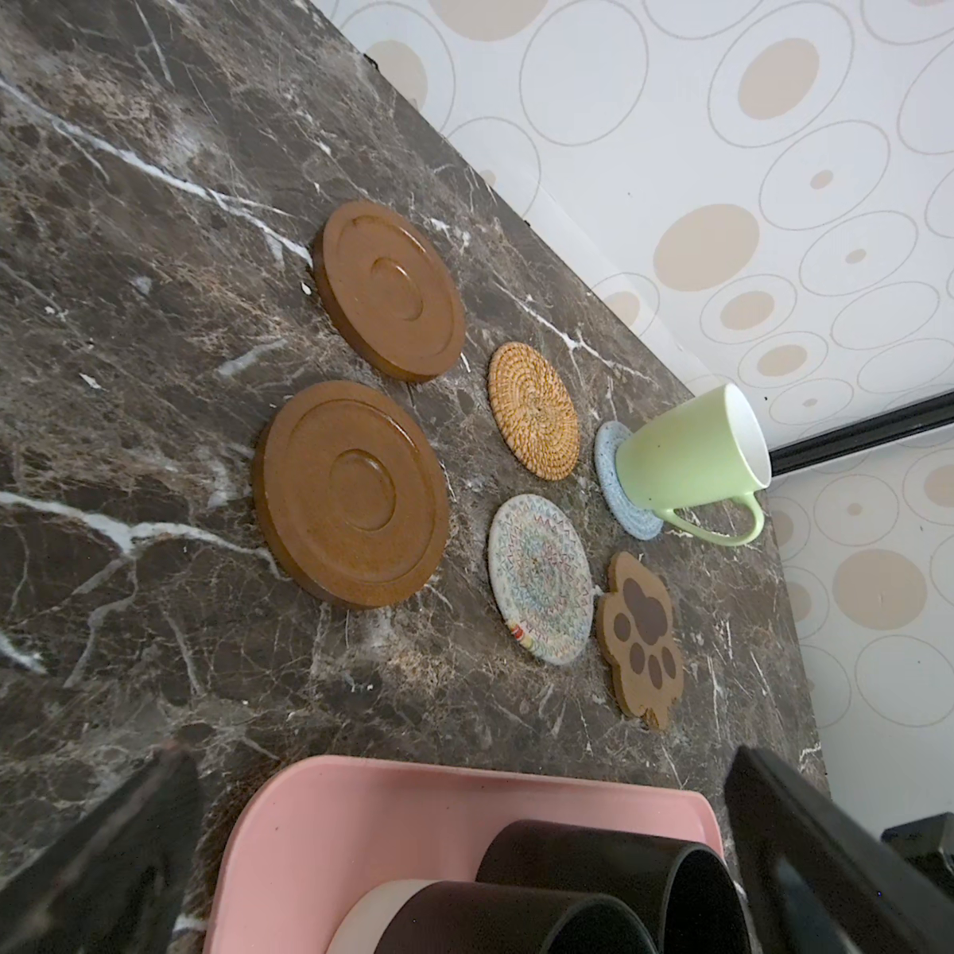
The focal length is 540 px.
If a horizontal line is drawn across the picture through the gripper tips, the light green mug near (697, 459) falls above it.
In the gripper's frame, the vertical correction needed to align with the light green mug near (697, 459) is 87 mm down.
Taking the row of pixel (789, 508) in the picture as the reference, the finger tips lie below it.
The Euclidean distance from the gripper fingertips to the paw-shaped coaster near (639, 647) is 359 mm.
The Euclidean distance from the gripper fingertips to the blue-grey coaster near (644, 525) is 421 mm.
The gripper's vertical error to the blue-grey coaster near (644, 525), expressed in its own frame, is 164 mm down.
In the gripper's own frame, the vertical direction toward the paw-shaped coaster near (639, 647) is down.
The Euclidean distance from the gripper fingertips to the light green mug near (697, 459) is 375 mm.
